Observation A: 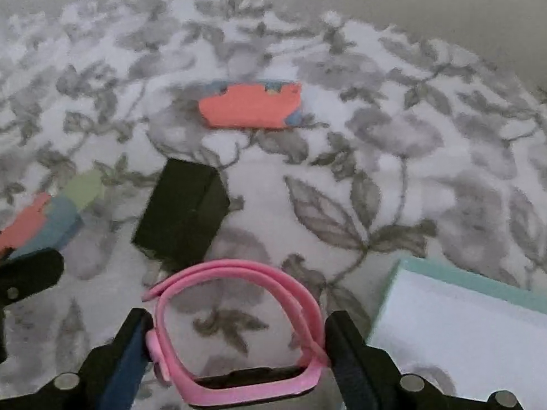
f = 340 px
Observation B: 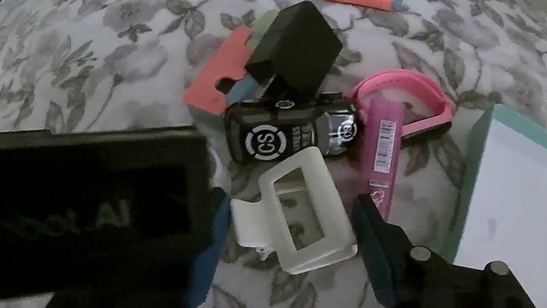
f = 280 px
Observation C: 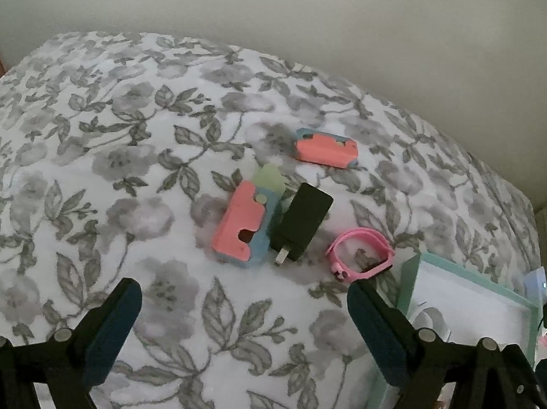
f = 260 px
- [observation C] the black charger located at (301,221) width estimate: 3 cm
